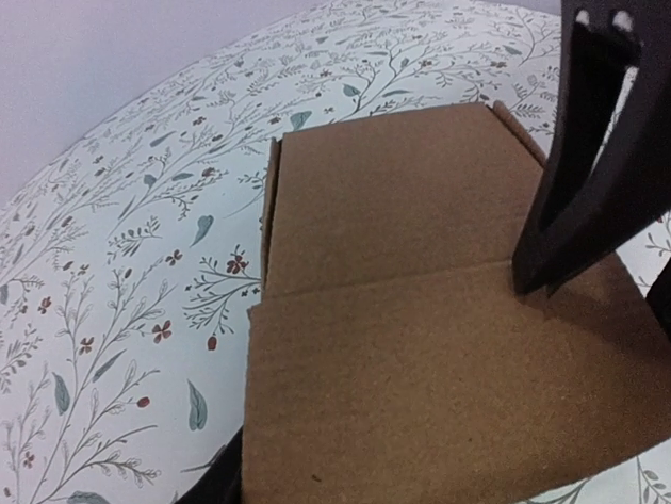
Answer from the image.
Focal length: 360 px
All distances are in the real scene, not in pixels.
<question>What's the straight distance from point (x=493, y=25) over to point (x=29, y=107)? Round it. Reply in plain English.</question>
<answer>My estimate is 0.65 m.</answer>
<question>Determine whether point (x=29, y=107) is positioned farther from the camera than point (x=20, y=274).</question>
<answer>Yes.</answer>
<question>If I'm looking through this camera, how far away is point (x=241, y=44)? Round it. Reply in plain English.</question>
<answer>I'd say 0.52 m.</answer>
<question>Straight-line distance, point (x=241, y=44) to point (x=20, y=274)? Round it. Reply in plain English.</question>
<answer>Straight line: 0.47 m.</answer>
